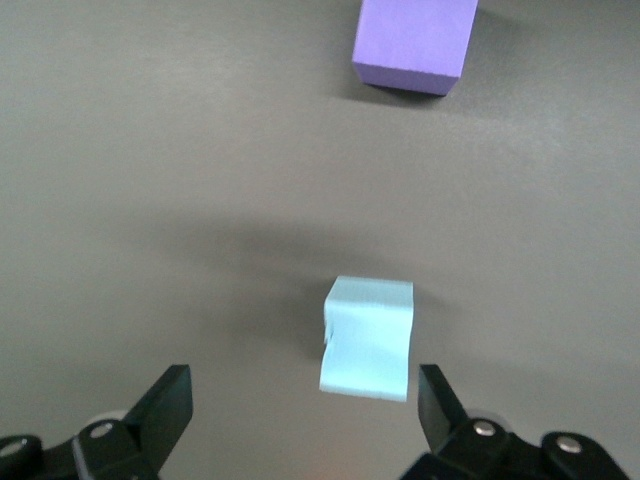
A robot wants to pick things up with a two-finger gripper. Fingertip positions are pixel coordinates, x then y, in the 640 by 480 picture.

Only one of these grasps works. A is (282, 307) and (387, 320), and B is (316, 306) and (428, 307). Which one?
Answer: B

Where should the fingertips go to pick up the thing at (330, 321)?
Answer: [[315, 324], [422, 337]]

